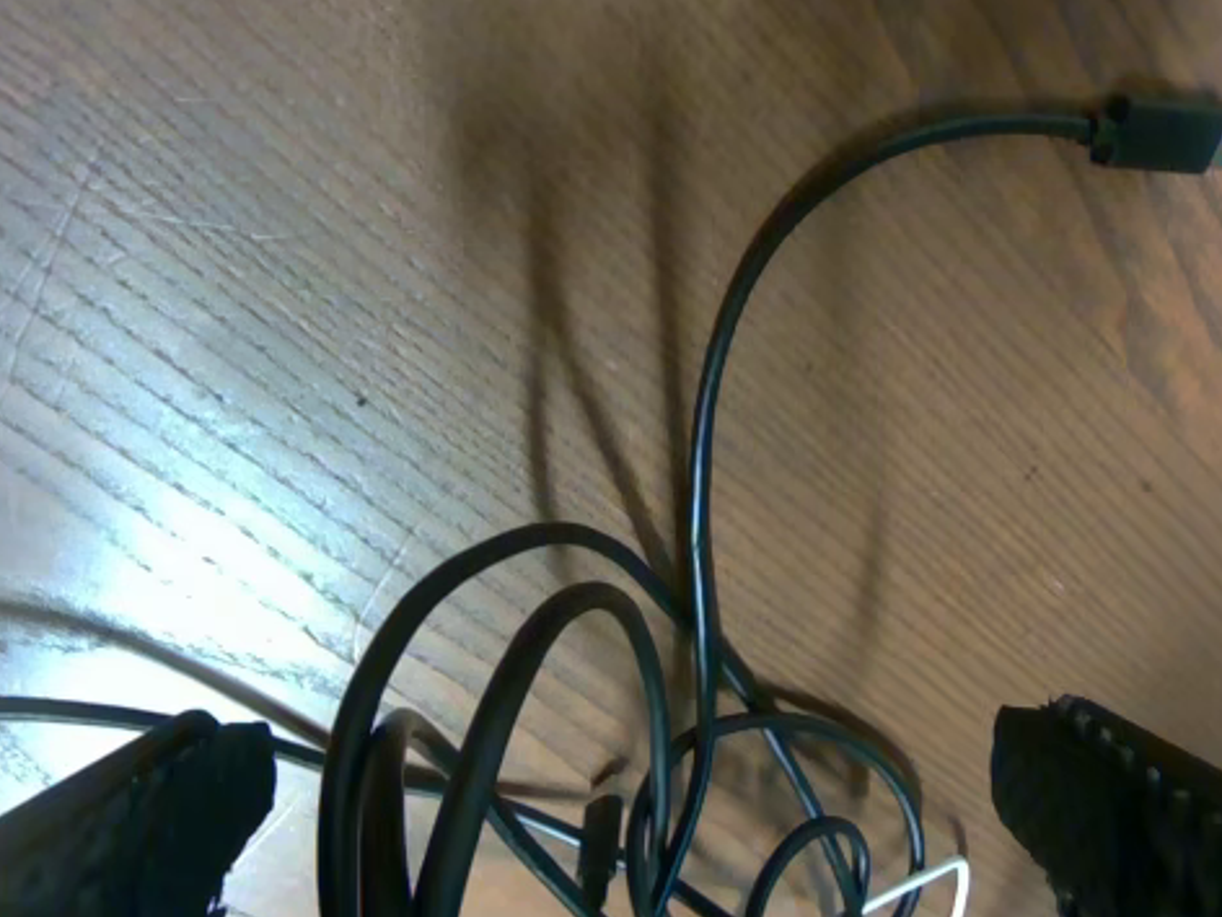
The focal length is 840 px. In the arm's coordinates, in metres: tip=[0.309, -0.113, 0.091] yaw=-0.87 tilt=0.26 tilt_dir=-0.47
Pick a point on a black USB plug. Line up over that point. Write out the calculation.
Black USB plug: at (1155, 135)
Where the gripper would land: (522, 459)
Error right in the picture ≈ 0.145 m
Error up in the picture ≈ 0.070 m
Picture right, in the arm's axes = (cos(yaw), sin(yaw)) = (cos(-0.87), sin(-0.87)) = (0.645, -0.764)
Picture up, in the arm's axes = (-sin(yaw), cos(yaw)) = (0.764, 0.645)
Move = error right · picture right + error up · picture up = 0.145 · (0.645, -0.764) + 0.070 · (0.764, 0.645) = (0.147, -0.066) m
Target = tip + move = (0.309, -0.113) + (0.147, -0.066) = (0.456, -0.179) m
Length of the move = √(0.147² + (-0.066)²) = 0.161 m
Lined up already (within 0.02 m)? 0.161 ≥ 0.02, so no
